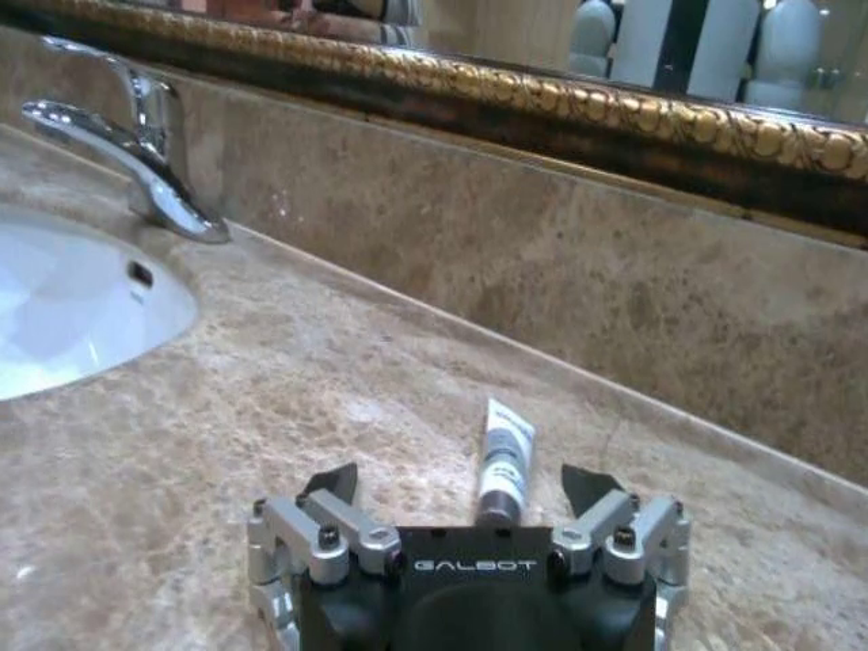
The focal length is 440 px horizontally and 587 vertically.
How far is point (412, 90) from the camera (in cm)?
41.9
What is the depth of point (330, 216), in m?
0.490
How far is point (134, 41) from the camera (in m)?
0.590
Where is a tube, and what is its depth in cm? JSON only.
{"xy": [505, 455], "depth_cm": 22.7}
